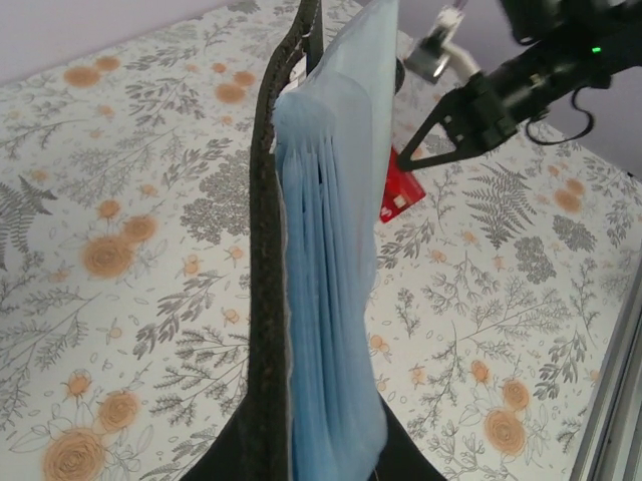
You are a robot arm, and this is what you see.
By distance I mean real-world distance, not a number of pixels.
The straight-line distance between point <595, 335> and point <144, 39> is 677 millimeters.
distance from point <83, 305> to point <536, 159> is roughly 619 millimeters
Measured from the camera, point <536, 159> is 648 millimeters away.
